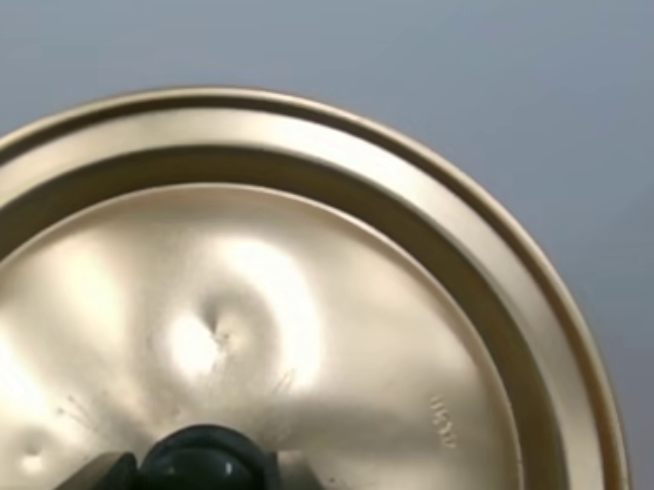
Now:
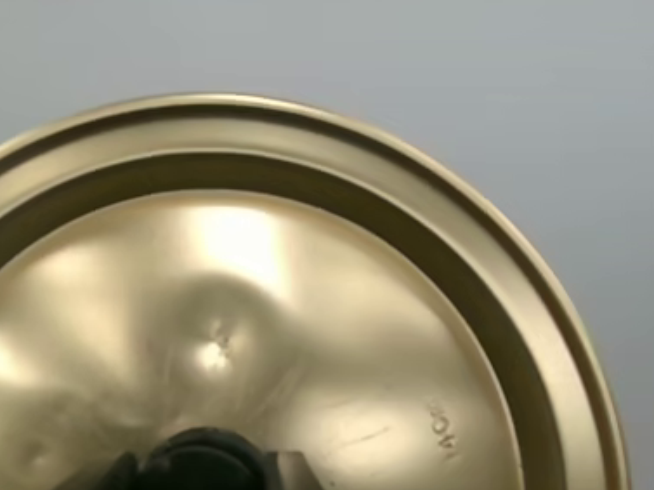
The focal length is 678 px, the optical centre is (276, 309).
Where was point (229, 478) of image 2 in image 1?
moved
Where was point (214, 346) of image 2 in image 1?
moved
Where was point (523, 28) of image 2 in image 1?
out of view
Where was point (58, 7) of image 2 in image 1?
out of view
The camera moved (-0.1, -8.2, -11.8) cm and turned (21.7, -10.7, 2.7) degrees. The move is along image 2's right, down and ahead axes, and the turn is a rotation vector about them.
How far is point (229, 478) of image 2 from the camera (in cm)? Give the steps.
In image 1: it moved, so can't triangulate
Depth ≈ 11.7 cm
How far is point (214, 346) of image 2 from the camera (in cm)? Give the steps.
In image 1: it moved, so can't triangulate
Depth ≈ 15.0 cm
